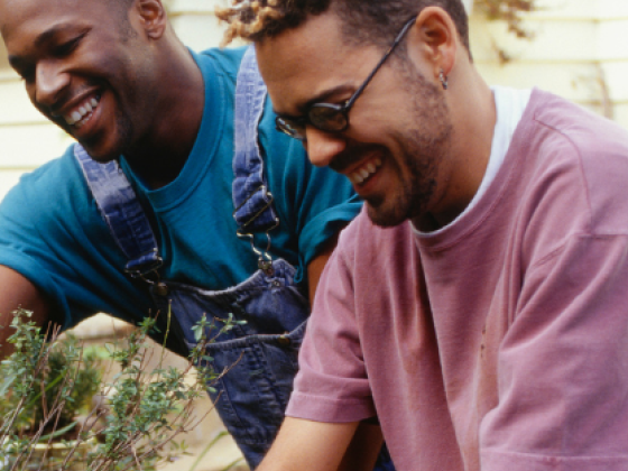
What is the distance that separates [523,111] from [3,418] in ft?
3.84

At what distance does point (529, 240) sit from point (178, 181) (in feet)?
3.07

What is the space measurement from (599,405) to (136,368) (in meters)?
0.79

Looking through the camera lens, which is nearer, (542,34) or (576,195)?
(576,195)

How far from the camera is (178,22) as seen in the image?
11.4ft

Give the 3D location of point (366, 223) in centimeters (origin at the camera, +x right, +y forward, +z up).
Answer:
(8, 157, 2)

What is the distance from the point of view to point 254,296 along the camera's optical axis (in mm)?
2009

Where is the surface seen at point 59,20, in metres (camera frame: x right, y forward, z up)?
(-0.46, 1.85, 0.39)

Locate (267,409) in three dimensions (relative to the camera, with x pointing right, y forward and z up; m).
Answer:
(-0.10, 2.17, -0.36)

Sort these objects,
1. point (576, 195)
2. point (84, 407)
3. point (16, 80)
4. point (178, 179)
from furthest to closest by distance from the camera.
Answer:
point (16, 80), point (84, 407), point (178, 179), point (576, 195)

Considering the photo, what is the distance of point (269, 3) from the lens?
128 centimetres

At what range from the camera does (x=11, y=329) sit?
204cm

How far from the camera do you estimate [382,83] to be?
1.29m

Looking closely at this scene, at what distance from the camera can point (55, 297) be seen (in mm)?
2059

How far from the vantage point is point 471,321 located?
1399 mm

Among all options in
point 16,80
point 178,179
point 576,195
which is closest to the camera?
point 576,195

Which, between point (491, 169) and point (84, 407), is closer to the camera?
point (491, 169)

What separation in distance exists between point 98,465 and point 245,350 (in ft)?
1.56

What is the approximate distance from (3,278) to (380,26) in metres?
1.03

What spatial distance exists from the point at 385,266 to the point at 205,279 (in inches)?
23.8

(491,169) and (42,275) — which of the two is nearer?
(491,169)

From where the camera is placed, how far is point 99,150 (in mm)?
1909

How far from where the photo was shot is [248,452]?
2.28 meters
